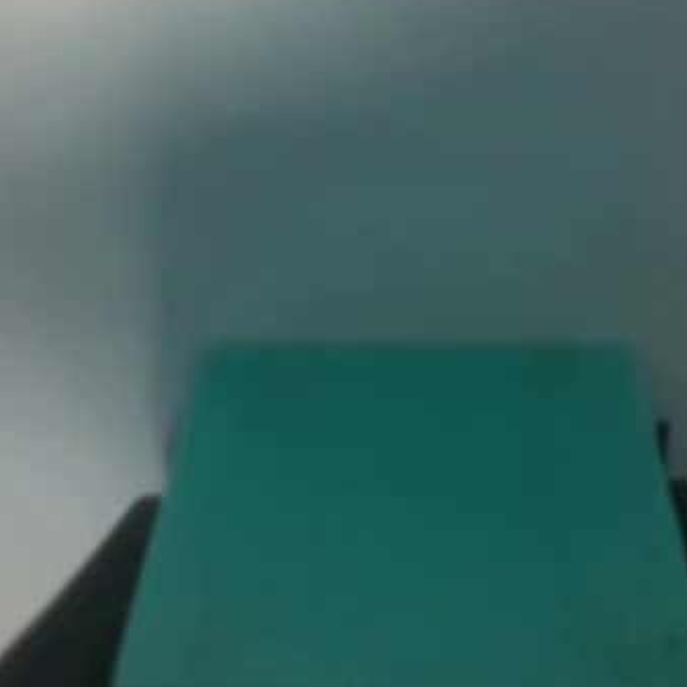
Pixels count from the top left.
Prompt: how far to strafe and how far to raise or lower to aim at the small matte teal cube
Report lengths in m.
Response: 0.001 m right; 0.014 m up

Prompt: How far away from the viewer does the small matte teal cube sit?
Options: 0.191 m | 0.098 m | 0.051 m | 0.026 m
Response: 0.098 m

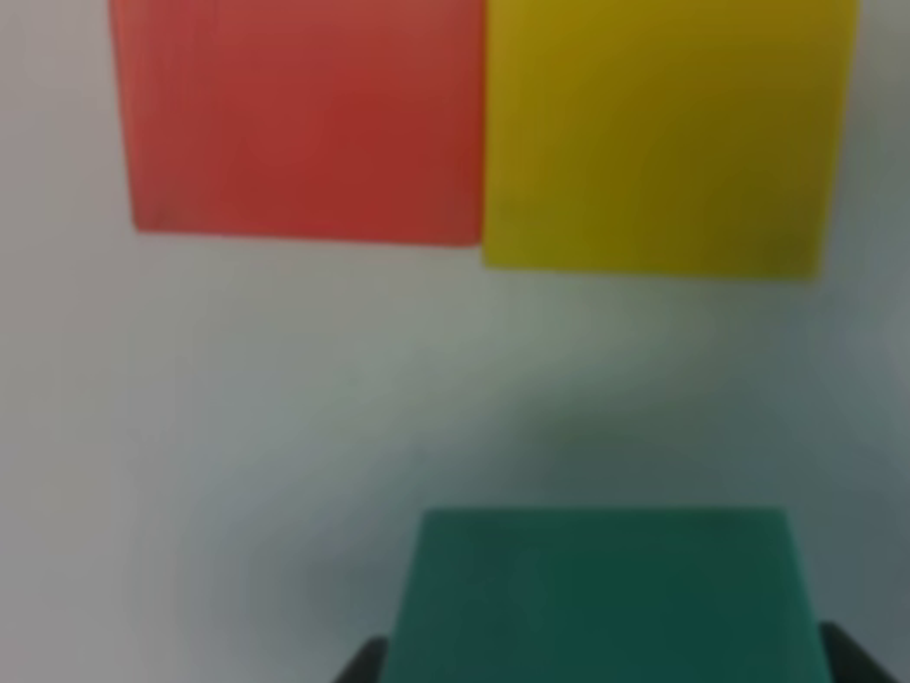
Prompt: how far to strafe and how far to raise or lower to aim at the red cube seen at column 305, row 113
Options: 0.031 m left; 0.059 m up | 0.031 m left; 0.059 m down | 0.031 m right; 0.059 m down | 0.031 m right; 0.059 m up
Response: 0.031 m left; 0.059 m up

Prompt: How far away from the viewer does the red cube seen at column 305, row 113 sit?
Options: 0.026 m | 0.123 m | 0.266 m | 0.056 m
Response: 0.123 m

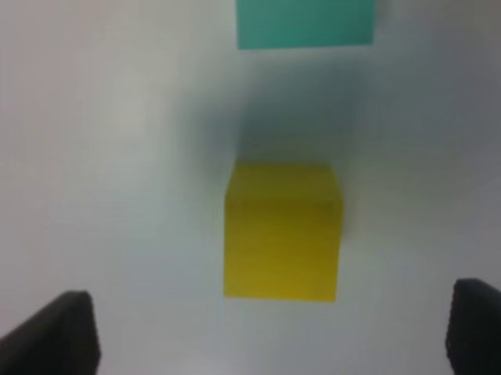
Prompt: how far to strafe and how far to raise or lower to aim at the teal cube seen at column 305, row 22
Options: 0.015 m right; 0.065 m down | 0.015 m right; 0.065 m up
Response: 0.015 m right; 0.065 m up

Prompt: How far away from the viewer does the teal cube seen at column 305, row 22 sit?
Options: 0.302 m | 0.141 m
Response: 0.141 m

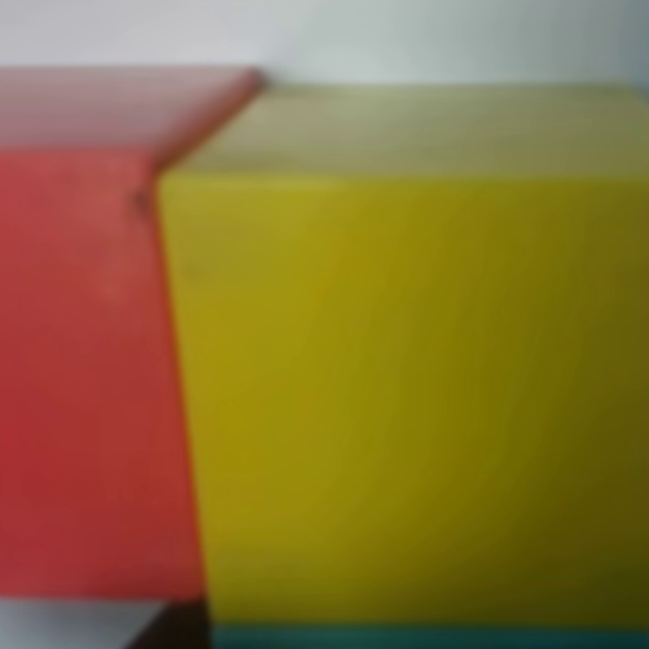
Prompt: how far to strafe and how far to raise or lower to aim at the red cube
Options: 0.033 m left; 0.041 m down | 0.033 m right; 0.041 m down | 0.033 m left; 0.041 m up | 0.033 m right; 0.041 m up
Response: 0.033 m left; 0.041 m up

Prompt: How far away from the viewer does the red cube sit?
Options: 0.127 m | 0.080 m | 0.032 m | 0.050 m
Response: 0.080 m

